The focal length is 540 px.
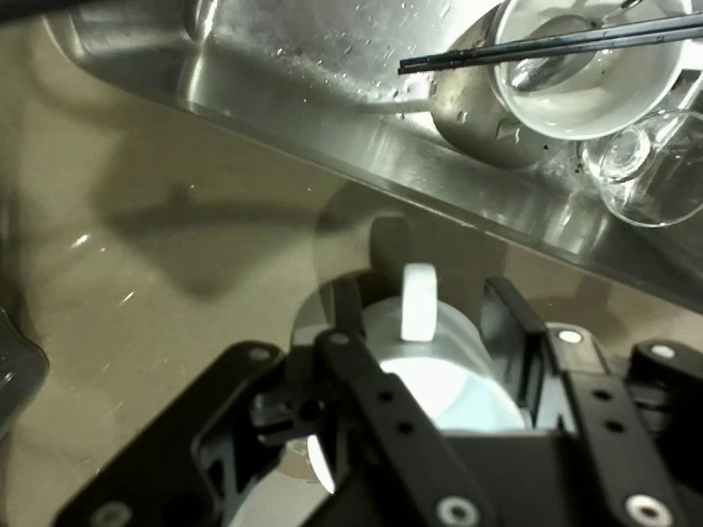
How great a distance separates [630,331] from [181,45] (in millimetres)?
334

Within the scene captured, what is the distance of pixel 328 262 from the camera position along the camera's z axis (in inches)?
10.51

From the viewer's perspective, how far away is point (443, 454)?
0.267 feet

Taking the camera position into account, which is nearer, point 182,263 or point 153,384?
point 182,263

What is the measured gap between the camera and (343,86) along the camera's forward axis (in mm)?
406

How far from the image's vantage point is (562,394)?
10.1 centimetres

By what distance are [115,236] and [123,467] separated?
20.7 centimetres

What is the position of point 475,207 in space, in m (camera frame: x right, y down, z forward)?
(0.097, -0.044, 0.427)

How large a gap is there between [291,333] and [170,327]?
66 mm

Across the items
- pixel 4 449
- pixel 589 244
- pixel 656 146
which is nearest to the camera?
pixel 4 449

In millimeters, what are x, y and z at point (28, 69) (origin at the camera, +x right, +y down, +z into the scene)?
(-145, -87, 236)

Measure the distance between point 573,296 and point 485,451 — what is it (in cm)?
19.5

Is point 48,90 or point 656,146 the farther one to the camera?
point 656,146

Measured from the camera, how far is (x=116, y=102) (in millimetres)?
241

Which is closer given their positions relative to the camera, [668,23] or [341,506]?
[341,506]

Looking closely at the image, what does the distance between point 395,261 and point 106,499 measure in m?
0.199

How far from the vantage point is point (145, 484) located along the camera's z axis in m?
0.081

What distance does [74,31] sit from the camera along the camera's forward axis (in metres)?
0.245

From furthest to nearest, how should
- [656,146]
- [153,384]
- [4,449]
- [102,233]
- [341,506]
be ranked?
1. [656,146]
2. [4,449]
3. [153,384]
4. [102,233]
5. [341,506]

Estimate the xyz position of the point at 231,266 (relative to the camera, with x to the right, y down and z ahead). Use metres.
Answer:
(-0.061, 0.002, 0.271)

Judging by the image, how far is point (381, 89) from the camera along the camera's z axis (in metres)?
0.407

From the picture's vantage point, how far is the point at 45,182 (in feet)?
0.846

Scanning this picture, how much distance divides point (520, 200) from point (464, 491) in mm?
384
